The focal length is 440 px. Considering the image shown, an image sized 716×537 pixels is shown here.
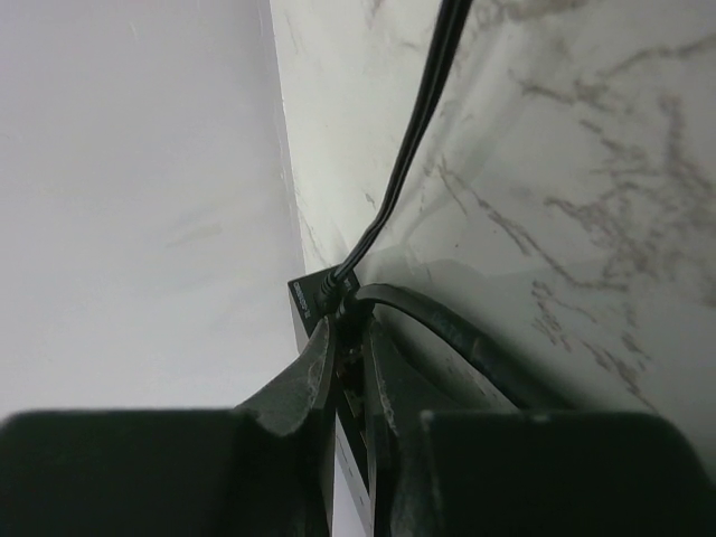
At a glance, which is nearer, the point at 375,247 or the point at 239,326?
the point at 375,247

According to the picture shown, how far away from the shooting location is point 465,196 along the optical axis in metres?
0.074

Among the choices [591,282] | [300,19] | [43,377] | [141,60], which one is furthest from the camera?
[43,377]

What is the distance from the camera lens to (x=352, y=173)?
13.0 centimetres

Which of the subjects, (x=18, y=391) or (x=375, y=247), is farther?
(x=18, y=391)

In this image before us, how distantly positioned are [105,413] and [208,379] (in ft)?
1.437

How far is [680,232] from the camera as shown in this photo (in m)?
0.040

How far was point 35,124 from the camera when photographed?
17.6 cm

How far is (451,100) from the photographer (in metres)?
0.069

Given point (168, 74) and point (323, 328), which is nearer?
point (323, 328)

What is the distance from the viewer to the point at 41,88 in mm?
166

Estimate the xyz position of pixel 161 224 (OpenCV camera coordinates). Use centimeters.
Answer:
(-11.1, -2.6, 24.8)

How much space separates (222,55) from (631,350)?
18.9cm

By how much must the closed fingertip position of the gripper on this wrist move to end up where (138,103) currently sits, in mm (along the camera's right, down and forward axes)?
(-92, -92, 37)

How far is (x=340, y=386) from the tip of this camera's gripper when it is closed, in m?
0.022

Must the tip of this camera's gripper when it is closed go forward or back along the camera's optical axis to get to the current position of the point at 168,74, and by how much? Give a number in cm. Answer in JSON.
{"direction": "forward", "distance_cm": 3.2}

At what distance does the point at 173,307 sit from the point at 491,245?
0.959 ft

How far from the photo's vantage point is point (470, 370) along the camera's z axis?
9.3cm

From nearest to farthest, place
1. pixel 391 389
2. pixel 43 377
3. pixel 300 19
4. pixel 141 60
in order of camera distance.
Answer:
pixel 391 389 → pixel 300 19 → pixel 141 60 → pixel 43 377

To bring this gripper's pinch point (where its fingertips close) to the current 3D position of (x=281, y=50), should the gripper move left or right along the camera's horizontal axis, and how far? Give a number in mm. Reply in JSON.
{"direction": "left", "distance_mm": 26}

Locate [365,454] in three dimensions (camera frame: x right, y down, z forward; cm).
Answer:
(0.3, 6.4, 15.1)

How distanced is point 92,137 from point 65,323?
5.95 inches

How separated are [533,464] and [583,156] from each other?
0.109ft

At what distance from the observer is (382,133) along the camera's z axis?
99mm

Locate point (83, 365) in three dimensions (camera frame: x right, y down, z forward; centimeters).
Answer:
(-20.7, 7.3, 32.9)

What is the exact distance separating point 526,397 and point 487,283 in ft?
0.064

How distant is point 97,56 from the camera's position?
165mm
